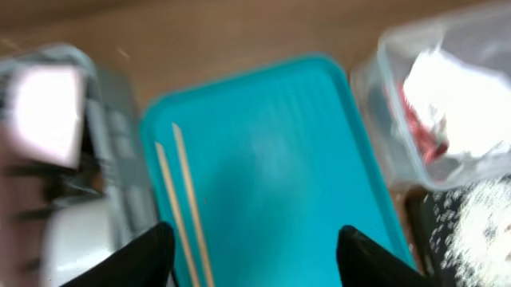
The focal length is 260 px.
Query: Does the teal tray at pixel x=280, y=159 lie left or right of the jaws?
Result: Going by the photo, right.
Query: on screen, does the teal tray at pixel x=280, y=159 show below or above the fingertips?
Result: The teal tray at pixel x=280, y=159 appears above the fingertips in the photo.
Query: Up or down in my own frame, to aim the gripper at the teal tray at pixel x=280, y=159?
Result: Go down.
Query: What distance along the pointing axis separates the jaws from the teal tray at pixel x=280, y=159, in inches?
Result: The teal tray at pixel x=280, y=159: 10.5 in.
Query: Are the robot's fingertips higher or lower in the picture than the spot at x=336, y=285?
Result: In the picture, the robot's fingertips appear higher than the spot at x=336, y=285.
